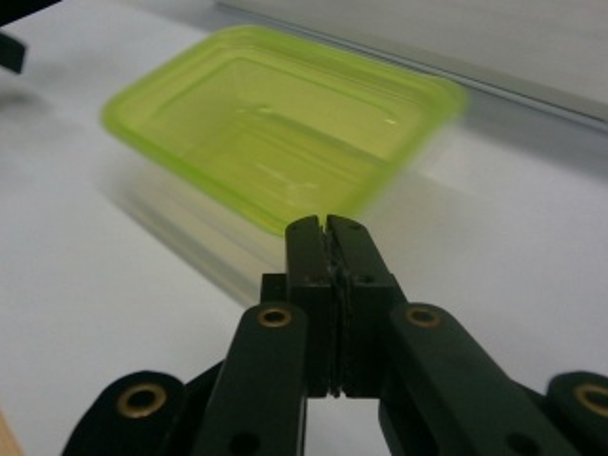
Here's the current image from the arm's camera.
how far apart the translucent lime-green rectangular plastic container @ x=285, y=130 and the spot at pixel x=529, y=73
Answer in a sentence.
I'd say 15.2 centimetres.
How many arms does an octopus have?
An octopus has eight arms.
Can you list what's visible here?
Plastic container, black gripper, white surface
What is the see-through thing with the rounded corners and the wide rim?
A plastic food container
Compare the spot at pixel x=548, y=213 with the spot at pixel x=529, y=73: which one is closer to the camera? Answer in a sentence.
The spot at pixel x=548, y=213 is the nearer one.
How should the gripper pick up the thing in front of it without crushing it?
Grip the rim gently
